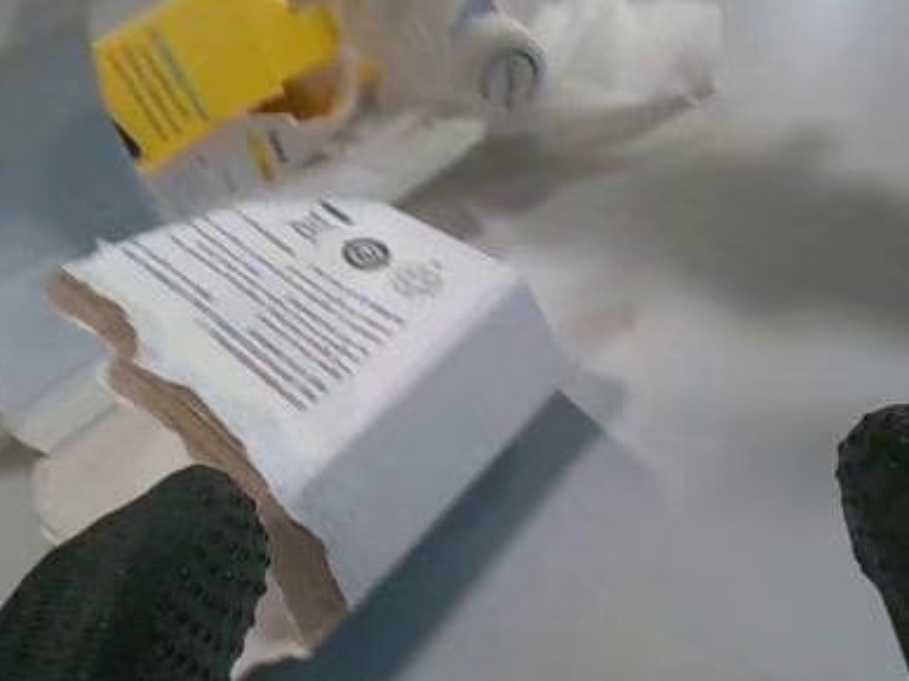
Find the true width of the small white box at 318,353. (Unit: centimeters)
7.5 cm
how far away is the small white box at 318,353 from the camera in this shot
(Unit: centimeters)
17.8 cm
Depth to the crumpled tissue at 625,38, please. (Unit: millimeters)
308 mm
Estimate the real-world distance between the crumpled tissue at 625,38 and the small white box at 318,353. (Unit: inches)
7.5 in
